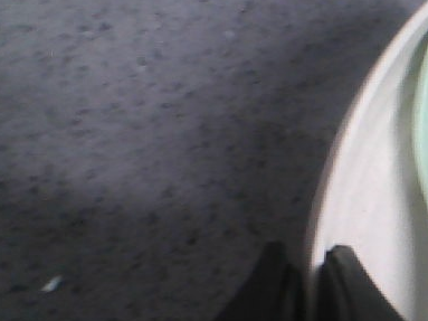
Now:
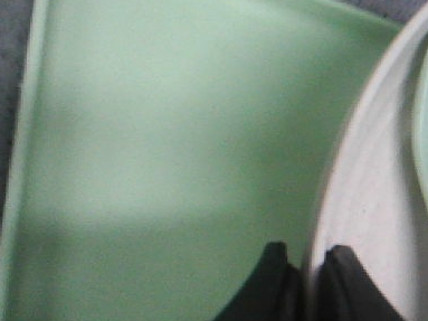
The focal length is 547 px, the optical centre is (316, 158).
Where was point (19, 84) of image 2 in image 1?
out of view
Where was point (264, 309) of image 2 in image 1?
on the gripper
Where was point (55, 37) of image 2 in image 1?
out of view
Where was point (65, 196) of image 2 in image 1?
out of view
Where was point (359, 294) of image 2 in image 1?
on the gripper
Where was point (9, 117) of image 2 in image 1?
out of view
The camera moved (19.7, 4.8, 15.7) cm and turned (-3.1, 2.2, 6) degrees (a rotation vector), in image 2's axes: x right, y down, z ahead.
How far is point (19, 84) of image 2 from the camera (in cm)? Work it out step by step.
Same point in image 1: out of view, so can't triangulate
Estimated depth: about 15.4 cm
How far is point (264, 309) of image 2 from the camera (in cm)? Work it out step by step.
Same point in image 1: it moves with the camera, so can't triangulate
Estimated depth: about 9.1 cm
